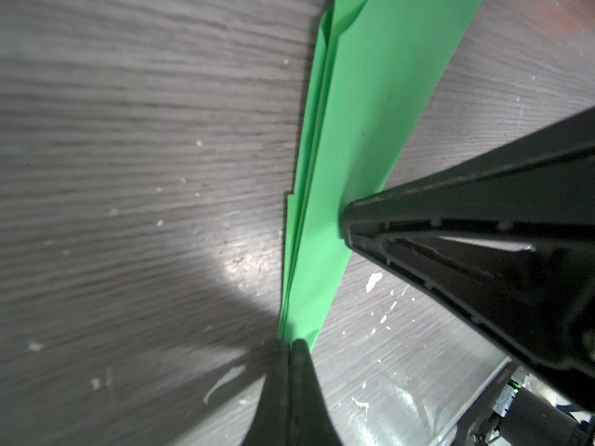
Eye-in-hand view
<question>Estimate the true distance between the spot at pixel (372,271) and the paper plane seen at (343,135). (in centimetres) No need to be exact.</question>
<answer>~6 cm.</answer>
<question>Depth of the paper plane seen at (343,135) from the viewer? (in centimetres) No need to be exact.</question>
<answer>~8 cm.</answer>
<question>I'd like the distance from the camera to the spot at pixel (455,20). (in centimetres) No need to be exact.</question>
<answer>~10 cm.</answer>
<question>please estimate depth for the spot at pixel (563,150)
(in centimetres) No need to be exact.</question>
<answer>~6 cm.</answer>
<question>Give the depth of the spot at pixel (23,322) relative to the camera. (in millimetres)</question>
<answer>~52 mm.</answer>
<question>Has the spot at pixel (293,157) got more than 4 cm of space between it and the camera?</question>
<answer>Yep.</answer>
